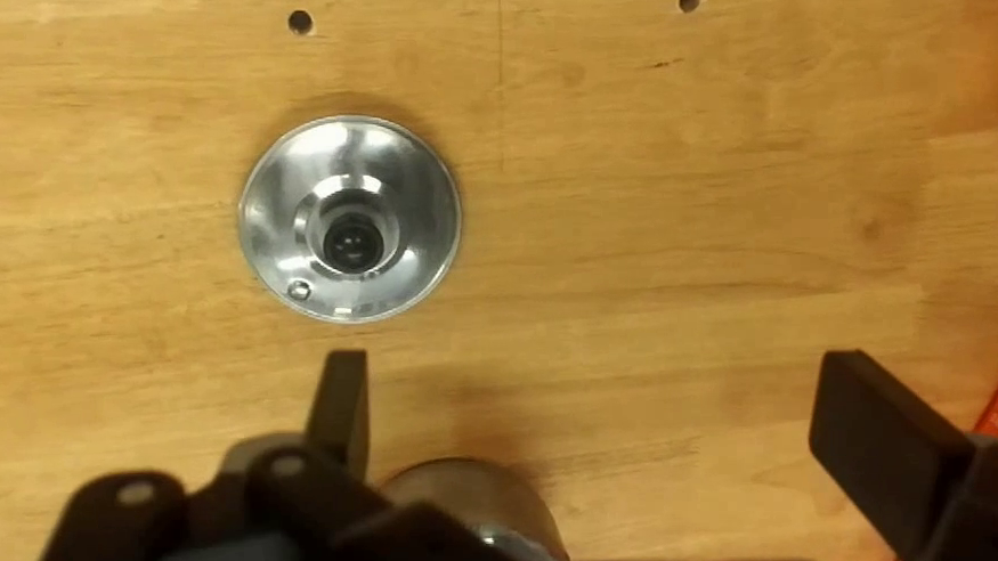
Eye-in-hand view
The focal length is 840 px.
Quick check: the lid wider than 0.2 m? Nope
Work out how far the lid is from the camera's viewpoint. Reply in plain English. From where the picture was taken, the lid is about 0.349 m away.
